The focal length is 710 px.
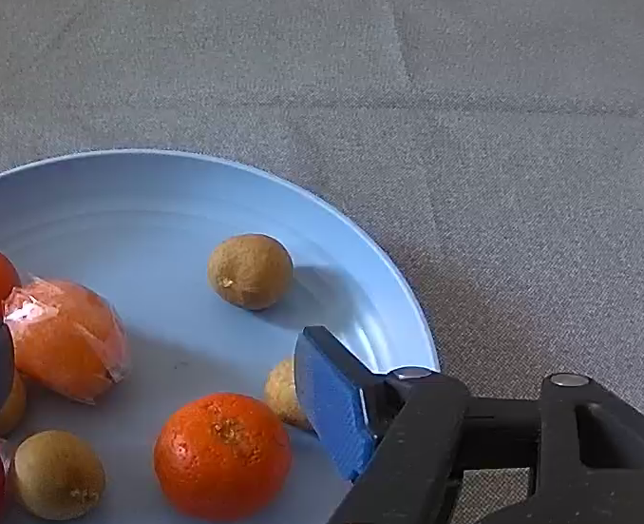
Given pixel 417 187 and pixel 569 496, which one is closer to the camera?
pixel 569 496

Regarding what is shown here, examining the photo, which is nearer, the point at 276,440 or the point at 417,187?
the point at 276,440

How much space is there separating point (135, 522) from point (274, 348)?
2.99 inches

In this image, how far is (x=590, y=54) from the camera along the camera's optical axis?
39.3cm

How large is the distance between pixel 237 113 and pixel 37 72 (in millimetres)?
112

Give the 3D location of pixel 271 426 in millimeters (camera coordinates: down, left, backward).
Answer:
(45, 13, -193)

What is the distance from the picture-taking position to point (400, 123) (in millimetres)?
336

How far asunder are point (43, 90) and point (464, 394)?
11.82 inches

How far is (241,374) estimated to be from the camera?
0.764 feet

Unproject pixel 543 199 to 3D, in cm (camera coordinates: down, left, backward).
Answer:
(-2.5, -10.1, -31.0)

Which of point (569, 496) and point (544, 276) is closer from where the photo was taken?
point (569, 496)

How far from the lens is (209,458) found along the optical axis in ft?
0.602

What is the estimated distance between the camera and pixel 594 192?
31.5 centimetres

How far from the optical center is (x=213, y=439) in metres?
0.186

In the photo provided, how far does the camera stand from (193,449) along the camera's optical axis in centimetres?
18.5

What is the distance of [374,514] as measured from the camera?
2.73 inches

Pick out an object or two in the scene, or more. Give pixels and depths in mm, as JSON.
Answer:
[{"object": "brown round fruit", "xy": [61, 475], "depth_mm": 179}, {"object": "bare orange", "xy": [223, 454], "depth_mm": 184}, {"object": "wrapped orange", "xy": [65, 339], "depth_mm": 201}, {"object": "blue plate", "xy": [389, 291], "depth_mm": 235}]

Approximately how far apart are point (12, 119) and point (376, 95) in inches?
7.07
